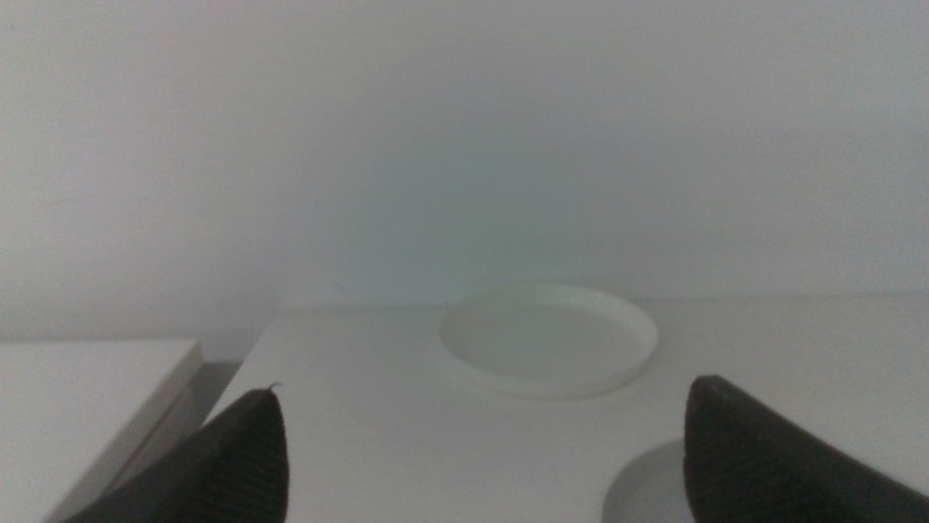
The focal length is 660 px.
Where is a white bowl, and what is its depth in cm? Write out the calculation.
Pixel: (549, 337)
Endpoints: (442, 342), (656, 342)
Apparent size = 656 − 442 = 214 px
Actual size ≈ 18.7 cm
Depth = focal length × actual size ÷ apparent size = 660 × 18.7 ÷ 214 = 57.7 cm
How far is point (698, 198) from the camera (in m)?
0.631
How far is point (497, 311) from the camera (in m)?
0.648
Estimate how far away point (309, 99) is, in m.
0.599
